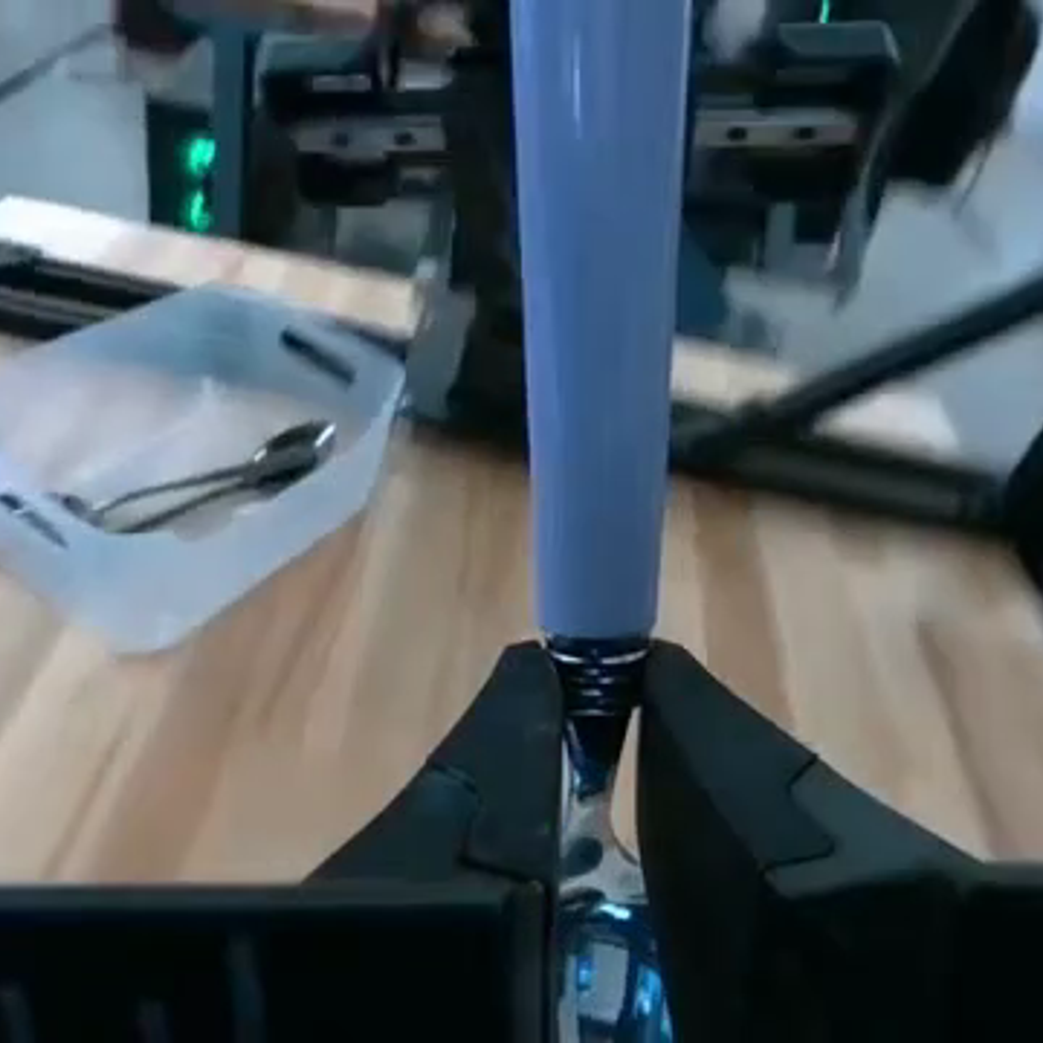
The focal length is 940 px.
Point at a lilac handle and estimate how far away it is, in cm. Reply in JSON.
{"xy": [592, 204], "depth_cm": 8.7}
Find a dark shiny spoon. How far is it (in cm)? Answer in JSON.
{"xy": [296, 450], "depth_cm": 53.0}
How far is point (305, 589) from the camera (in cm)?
48.2
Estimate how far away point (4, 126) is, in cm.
280.6
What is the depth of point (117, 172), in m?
2.720
